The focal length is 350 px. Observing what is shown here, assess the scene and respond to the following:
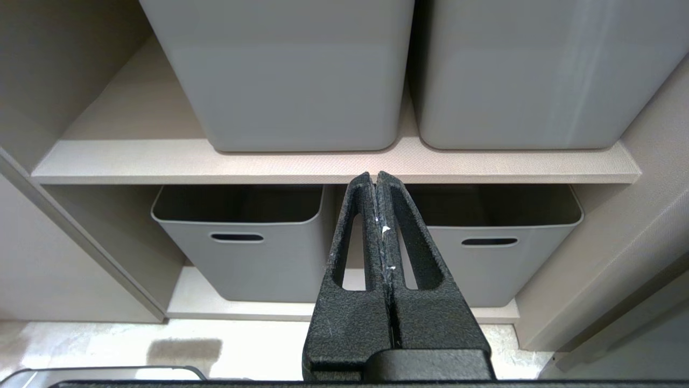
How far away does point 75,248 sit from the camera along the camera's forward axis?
1.633ft

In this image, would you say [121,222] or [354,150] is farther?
[121,222]

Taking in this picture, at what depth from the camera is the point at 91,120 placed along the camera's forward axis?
477mm

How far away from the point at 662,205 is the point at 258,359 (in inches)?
27.05

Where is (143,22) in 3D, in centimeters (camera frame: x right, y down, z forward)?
(-36.3, -31.7, 62.9)

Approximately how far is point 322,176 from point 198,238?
24.4 cm

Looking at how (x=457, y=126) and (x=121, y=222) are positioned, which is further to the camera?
(x=121, y=222)

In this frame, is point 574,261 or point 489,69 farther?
point 574,261

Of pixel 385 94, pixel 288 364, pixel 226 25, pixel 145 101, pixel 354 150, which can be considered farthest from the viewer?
pixel 288 364

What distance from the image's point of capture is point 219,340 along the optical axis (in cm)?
72.1

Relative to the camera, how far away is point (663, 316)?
1.456 feet

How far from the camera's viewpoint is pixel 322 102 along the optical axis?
13.90 inches

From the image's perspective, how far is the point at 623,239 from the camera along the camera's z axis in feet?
1.394

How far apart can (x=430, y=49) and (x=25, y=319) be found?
0.944 m

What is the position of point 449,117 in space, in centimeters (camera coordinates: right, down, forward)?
(10.9, -8.4, 36.6)

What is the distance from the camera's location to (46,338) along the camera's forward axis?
0.738 metres

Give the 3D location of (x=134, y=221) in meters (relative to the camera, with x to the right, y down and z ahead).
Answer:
(-0.356, 0.040, 0.591)

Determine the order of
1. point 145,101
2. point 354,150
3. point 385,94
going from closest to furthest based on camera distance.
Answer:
1. point 385,94
2. point 354,150
3. point 145,101

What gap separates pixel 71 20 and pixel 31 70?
0.105 meters

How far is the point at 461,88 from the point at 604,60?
4.86 inches

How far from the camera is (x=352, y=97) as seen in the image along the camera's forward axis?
347mm

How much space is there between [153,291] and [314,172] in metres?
0.458

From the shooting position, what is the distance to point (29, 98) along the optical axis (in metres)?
0.413
